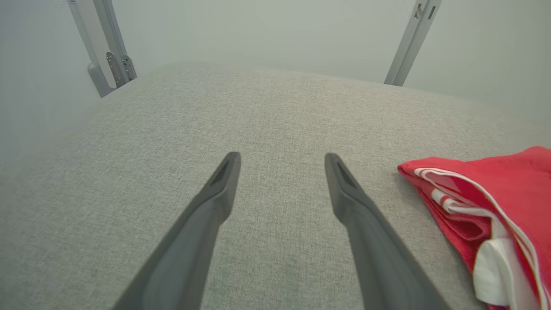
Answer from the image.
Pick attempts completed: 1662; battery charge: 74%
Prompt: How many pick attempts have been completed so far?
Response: 1662 pick attempts

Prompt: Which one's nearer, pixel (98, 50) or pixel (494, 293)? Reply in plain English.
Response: In the depth comparison of pixel (98, 50) and pixel (494, 293), the closer one is pixel (494, 293).

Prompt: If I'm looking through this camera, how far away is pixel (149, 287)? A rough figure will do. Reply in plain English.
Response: In this image, the depth of pixel (149, 287) is roughly 5 cm.

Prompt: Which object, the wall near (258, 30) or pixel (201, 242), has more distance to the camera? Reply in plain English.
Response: Of the wall near (258, 30) and pixel (201, 242), the one sitting further away is the wall near (258, 30).

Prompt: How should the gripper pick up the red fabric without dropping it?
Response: Pinch a thick fold and lift gently.

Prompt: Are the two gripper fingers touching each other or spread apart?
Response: They are spread apart, with a clear gap between their tips.

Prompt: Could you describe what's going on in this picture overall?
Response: Two dark gripper fingers reach over a mostly bare, speckled grey-green surface. A red cloth item with white trim lies at the right edge. Pale panels with metal strips stand behind the surface.

